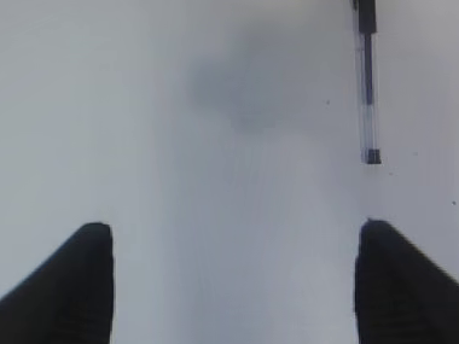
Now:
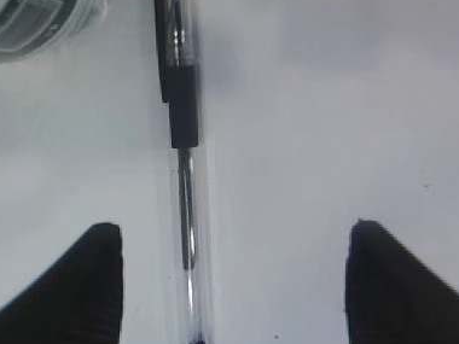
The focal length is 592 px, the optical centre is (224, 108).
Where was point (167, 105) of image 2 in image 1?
[356, 11]
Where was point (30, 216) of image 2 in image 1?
[279, 67]
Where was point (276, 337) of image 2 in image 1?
[416, 150]
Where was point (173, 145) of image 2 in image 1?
[360, 32]
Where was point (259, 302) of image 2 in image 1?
[407, 128]
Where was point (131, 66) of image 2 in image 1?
out of view
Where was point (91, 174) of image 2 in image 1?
[314, 45]
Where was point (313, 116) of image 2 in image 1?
[433, 24]
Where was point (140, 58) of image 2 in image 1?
out of view
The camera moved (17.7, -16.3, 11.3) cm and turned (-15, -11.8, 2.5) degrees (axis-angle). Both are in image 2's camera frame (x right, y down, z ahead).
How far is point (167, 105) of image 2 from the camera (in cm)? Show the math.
Same point in image 1: (356, 11)
Lens distortion: small
With the camera's turn undone = (356, 11) rotated by (15, 11.8, -2.5) degrees = (502, -184)
Shift in x = 502 - 167 = 335 px
Pixels from centre = 502 - 224 = 278 px
Depth = (focal length × move right - pixels from centre × move ahead) / shift = (592 × 17.7 - 278 × 11.3) / 335 = (10478.4 - 3141.4) / 335 = 7337 / 335 = 21.9 cm
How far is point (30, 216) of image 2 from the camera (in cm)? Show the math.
Same point in image 1: (279, 67)
Lens distortion: small
With the camera's turn undone = (279, 67) rotated by (15, 11.8, -2.5) degrees = (408, -107)
Shift in x = 408 - 30 = 378 px
Pixels from centre = 408 - 224 = 184 px
Depth = (focal length × move right - pixels from centre × move ahead) / shift = (592 × 17.7 - 184 × 11.3) / 378 = (10478.4 - 2079.2) / 378 = 8399.2 / 378 = 22.2 cm
